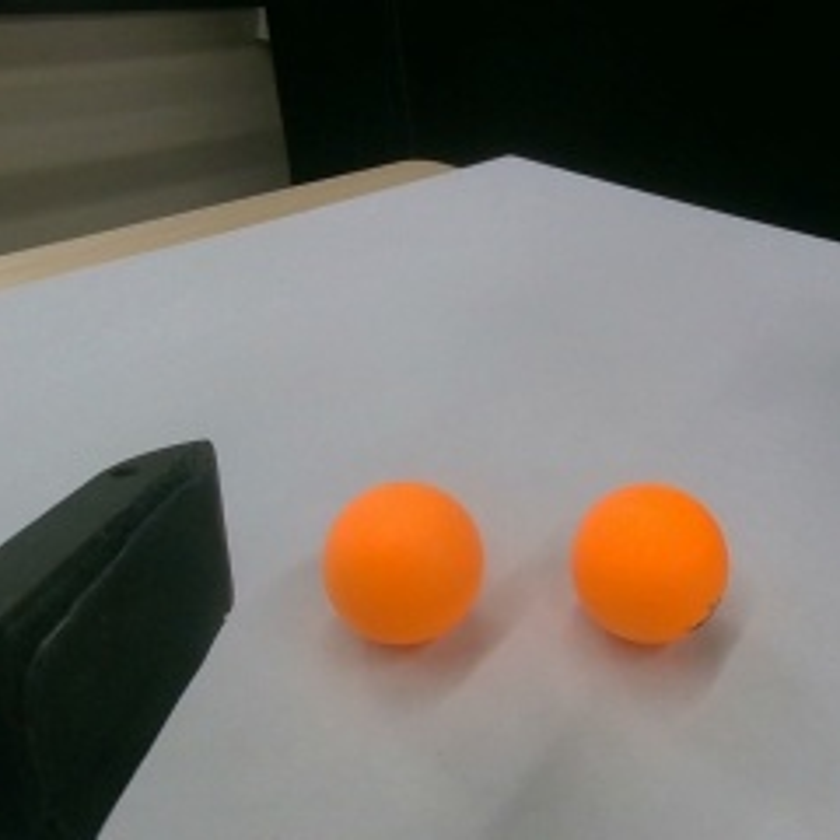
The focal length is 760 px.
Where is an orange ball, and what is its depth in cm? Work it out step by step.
Location: (400, 554)
Opposite edges: (323, 563), (481, 563)
Apparent size = 481 - 323 = 158 px
True size ≈ 3.7 cm
Depth = focal length * true size / apparent size = 760 * 3.7 / 158 = 17.8 cm
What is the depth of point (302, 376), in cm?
30.3
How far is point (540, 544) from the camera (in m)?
0.23
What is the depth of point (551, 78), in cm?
107.0
